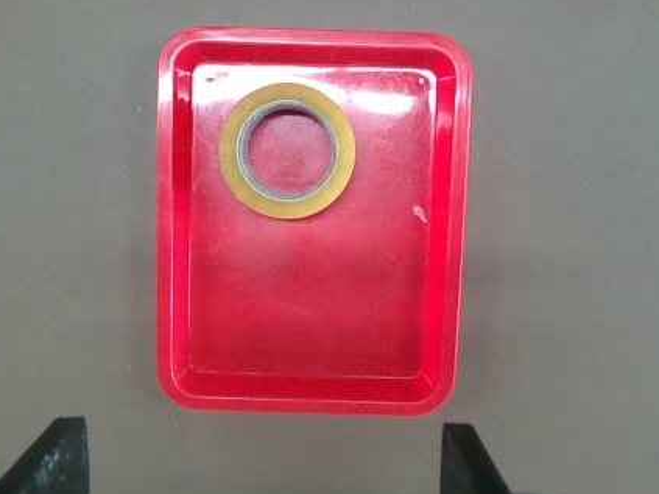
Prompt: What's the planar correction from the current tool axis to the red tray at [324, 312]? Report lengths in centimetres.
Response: 2.9 centimetres right, 7.2 centimetres down

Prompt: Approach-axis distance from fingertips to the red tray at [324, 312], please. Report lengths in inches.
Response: 15.2 inches

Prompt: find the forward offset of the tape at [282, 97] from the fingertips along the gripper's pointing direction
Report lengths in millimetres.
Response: 343 millimetres

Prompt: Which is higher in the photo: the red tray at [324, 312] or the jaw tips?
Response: the red tray at [324, 312]

